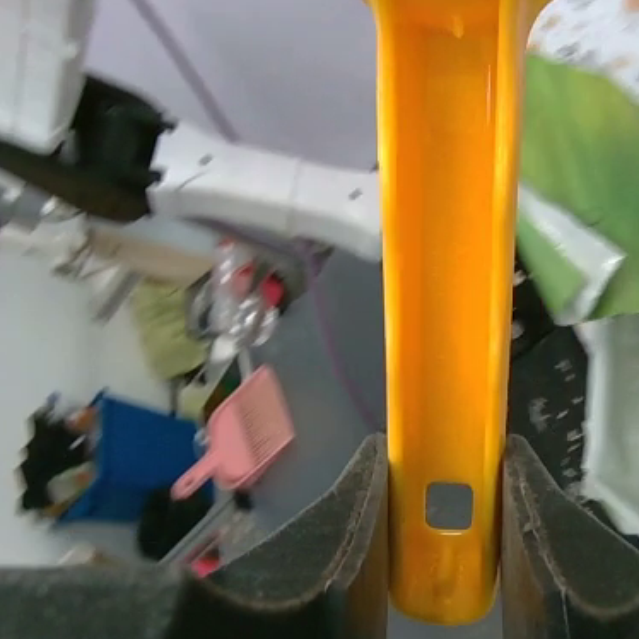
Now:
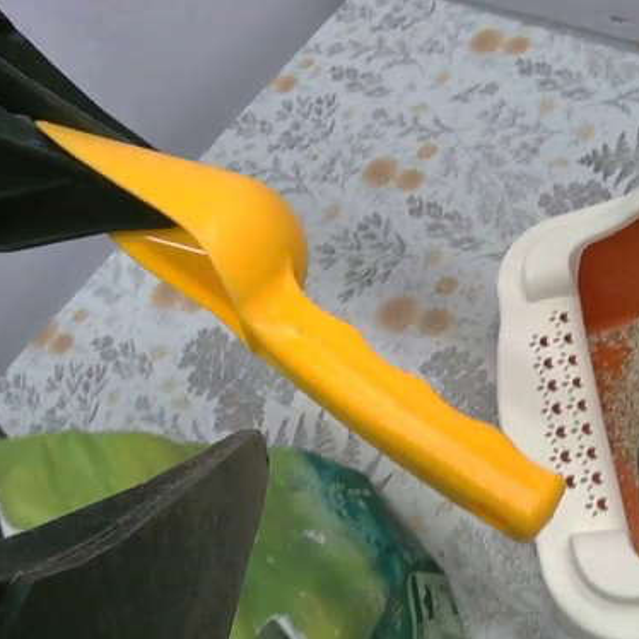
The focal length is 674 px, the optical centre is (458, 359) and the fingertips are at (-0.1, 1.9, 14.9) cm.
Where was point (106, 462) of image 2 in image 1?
[568, 99]
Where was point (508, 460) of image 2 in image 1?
out of view
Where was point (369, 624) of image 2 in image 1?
out of view
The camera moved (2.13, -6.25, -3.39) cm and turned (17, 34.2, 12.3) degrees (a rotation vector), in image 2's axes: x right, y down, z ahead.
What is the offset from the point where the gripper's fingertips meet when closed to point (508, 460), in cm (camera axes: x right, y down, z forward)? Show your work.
Same point in image 1: out of view, so can't triangulate
Depth ≈ 20.0 cm
Right of the camera = (x − centre x) × depth ÷ focal length = (508 − 458) × 20.0 ÷ 674 = 1.5 cm
Down from the camera = (y − centre y) × depth ÷ focal length = (460 − 359) × 20.0 ÷ 674 = 3.0 cm
From the fingertips = (right, down, depth) − fingertips = (1.5, 3.0, 20.0) − (-0.1, 1.9, 14.9) = (1.6, 1.1, 5.1) cm
Between the fingers? no
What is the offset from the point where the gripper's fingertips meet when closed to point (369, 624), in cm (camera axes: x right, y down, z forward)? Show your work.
Same point in image 1: out of view, so can't triangulate
Depth ≈ 35.1 cm
Right of the camera = (x − centre x) × depth ÷ focal length = (369 − 458) × 35.1 ÷ 674 = -4.6 cm
Down from the camera = (y − centre y) × depth ÷ focal length = (624 − 359) × 35.1 ÷ 674 = 13.8 cm
From the fingertips = (right, down, depth) − fingertips = (-4.6, 13.8, 35.1) − (-0.1, 1.9, 14.9) = (-4.5, 11.9, 20.2) cm
Between the fingers? no
